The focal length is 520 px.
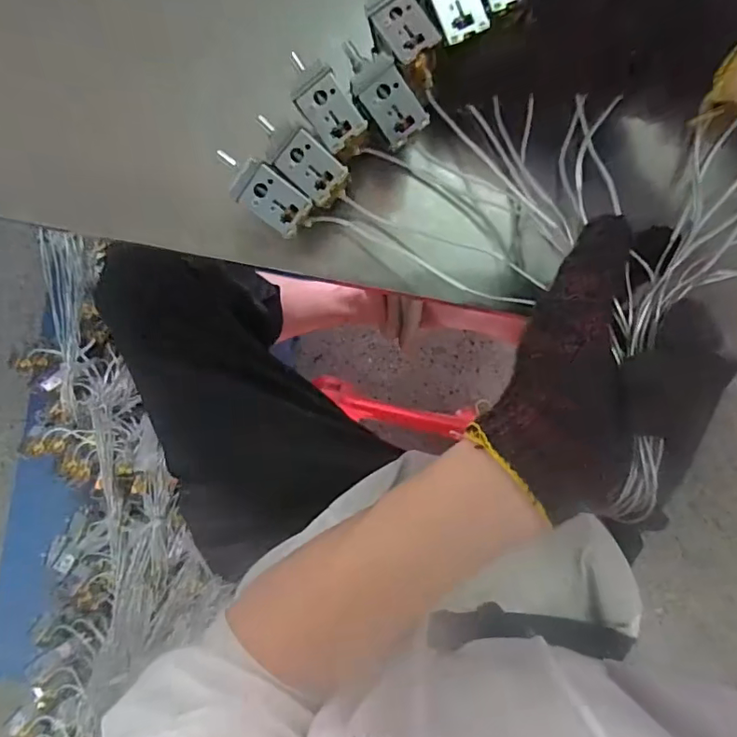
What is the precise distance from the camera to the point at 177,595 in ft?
2.589

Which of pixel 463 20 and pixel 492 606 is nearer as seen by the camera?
pixel 463 20

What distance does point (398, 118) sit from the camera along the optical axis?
257 millimetres

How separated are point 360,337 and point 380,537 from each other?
0.862 meters

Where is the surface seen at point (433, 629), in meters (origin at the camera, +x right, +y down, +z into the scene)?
(0.048, 0.192, 0.382)

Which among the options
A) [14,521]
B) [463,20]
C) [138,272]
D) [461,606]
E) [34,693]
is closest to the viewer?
[463,20]

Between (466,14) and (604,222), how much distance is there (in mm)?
121

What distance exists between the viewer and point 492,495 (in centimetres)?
25.3

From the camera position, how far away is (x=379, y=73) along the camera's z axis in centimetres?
25.0

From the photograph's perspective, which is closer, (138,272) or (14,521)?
(138,272)

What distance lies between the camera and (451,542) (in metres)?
0.265

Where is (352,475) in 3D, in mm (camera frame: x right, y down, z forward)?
(-17, 111, 539)

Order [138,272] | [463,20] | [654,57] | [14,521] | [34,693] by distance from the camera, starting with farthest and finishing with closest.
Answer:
1. [14,521]
2. [34,693]
3. [138,272]
4. [654,57]
5. [463,20]

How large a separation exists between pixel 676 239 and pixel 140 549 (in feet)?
2.521

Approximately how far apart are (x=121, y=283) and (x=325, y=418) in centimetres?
23.8

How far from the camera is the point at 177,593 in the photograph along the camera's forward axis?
0.790 m

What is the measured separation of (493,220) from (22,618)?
4.030 ft

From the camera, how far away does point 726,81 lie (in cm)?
21.4

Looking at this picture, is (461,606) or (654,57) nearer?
(654,57)

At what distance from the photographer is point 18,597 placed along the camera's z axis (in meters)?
1.062

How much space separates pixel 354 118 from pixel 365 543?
21.6cm

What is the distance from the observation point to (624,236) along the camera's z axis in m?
0.257

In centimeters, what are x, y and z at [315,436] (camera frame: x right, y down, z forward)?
(-5.4, 7.0, 53.5)
